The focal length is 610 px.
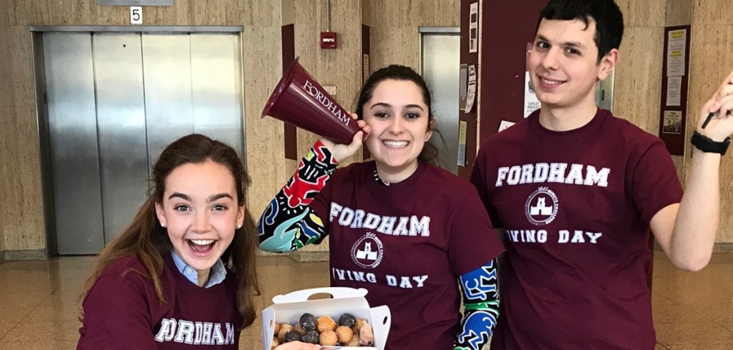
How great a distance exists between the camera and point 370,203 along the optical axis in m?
1.66

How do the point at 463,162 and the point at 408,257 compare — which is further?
the point at 463,162

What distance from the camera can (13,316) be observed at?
429 cm

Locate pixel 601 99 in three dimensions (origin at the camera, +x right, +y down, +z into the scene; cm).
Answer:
(241, -77, 629)

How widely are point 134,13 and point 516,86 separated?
385 centimetres

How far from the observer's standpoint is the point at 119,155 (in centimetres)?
593

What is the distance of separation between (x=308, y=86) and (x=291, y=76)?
0.19 feet

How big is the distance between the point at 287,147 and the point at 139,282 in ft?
14.3

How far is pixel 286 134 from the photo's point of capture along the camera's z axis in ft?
18.6

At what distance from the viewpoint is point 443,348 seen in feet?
5.16

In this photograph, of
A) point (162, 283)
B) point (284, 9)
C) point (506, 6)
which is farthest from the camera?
point (284, 9)

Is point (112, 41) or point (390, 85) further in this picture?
point (112, 41)

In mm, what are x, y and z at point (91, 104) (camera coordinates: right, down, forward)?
(-2602, -665, 5824)

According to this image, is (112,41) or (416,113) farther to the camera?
(112,41)

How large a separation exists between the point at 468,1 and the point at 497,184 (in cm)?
235

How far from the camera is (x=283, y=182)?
5.96m

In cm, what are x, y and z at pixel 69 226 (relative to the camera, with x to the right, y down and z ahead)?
(-293, 51, 605)

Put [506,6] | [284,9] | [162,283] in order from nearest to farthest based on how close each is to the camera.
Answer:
[162,283] < [506,6] < [284,9]

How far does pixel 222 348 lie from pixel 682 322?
11.6ft

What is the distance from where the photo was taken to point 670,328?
394 centimetres

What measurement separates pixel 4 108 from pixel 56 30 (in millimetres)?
874

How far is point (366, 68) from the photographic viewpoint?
5.64m

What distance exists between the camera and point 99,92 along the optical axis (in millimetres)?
5820
